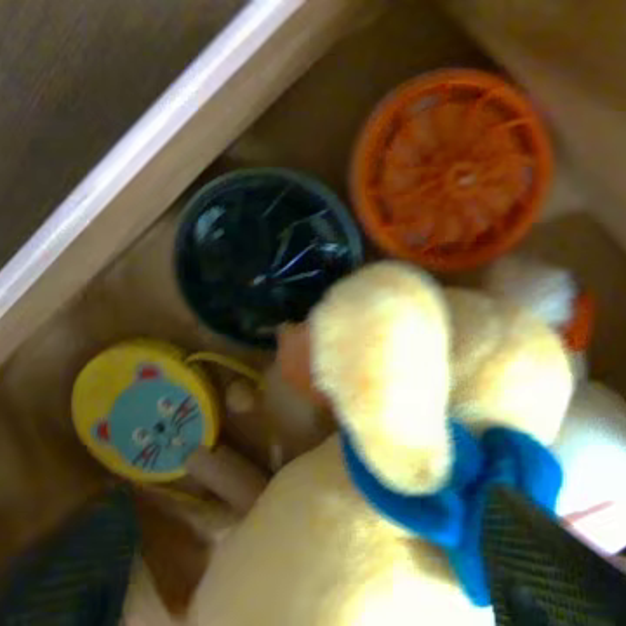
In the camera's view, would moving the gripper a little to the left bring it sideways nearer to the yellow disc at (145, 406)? yes
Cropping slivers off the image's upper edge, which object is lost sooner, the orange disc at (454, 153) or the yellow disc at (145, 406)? the orange disc
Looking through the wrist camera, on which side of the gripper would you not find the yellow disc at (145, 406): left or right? right
